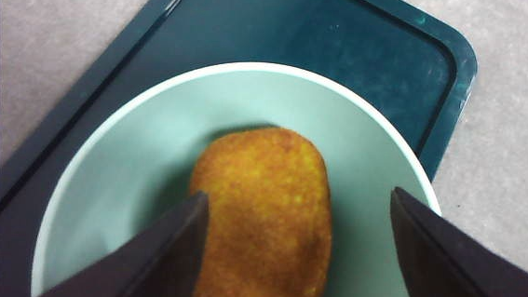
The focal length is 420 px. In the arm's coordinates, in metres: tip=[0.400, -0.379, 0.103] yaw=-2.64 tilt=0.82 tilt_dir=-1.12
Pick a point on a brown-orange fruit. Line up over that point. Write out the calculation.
Brown-orange fruit: pixel (261, 222)
Spot straight below the gripper: (301, 215)
Gap right in the image ≈ -0.013 m
Gap up in the image ≈ -0.002 m
Image right, in the arm's axes = (cos(yaw), sin(yaw)) = (cos(-2.64), sin(-2.64)) = (-0.877, -0.481)
Image up, in the arm's axes = (-sin(yaw), cos(yaw)) = (0.481, -0.877)
Move = gap right · image right + gap up · image up = -0.013 · (-0.877, -0.481) + (-0.002) · (0.481, -0.877) = (0.010, 0.008) m
New position = tip + move = (0.400, -0.379) + (0.010, 0.008) = (0.410, -0.371) m
Length of the move = √(0.010² + 0.008²) = 0.013 m
Lined up to begin with (within 0.02 m)? 0.013 < 0.02, so yes
